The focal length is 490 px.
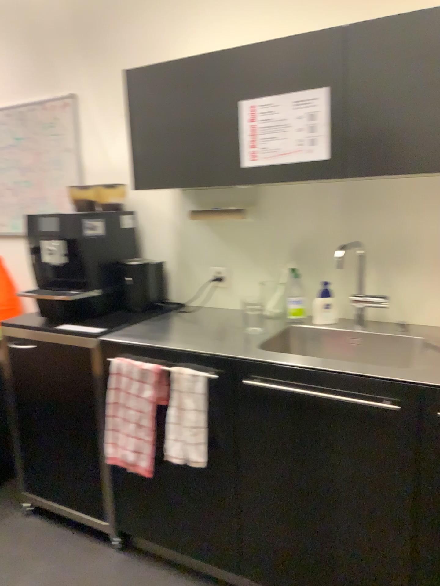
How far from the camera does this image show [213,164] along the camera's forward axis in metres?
1.76

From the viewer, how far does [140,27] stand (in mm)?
2154

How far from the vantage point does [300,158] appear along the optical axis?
1576mm

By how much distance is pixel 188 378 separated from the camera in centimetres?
158

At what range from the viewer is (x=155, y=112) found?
1.79 m

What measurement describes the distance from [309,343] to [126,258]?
87cm

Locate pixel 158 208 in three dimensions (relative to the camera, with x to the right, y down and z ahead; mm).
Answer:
(-284, -366, 2293)

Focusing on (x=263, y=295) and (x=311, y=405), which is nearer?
(x=311, y=405)

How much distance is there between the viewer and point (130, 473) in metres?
1.88

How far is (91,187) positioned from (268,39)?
105 centimetres

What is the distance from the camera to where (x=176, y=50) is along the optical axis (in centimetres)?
210

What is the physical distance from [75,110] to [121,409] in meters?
1.54

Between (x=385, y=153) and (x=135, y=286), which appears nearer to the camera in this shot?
(x=385, y=153)

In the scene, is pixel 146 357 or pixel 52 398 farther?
pixel 52 398

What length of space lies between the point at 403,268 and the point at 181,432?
1002 mm

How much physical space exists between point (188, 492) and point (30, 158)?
1.92 m

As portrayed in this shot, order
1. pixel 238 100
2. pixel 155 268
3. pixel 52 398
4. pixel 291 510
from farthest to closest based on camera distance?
pixel 155 268, pixel 52 398, pixel 238 100, pixel 291 510

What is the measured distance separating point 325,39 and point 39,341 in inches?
58.7

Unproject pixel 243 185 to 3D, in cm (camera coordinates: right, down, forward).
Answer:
(10, -42, 204)

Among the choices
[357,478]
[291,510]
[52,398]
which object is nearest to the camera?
[357,478]

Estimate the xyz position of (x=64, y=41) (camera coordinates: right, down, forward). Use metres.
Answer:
(-0.77, -1.22, 2.44)

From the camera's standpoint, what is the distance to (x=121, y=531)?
1981 millimetres

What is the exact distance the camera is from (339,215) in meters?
1.91
